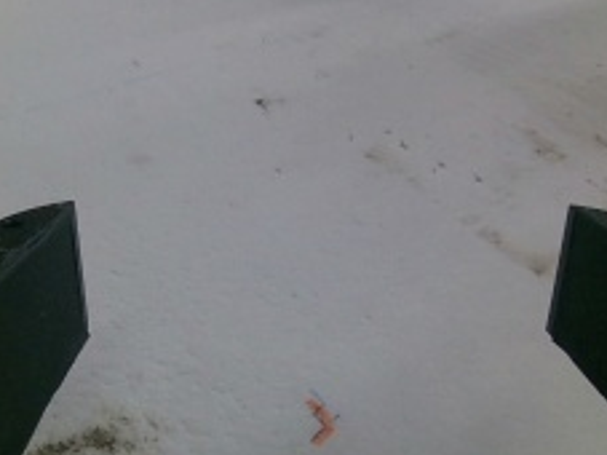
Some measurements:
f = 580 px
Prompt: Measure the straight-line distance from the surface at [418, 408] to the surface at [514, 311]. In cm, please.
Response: approx. 4.9 centimetres

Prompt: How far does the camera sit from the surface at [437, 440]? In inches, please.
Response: approx. 5.4 inches

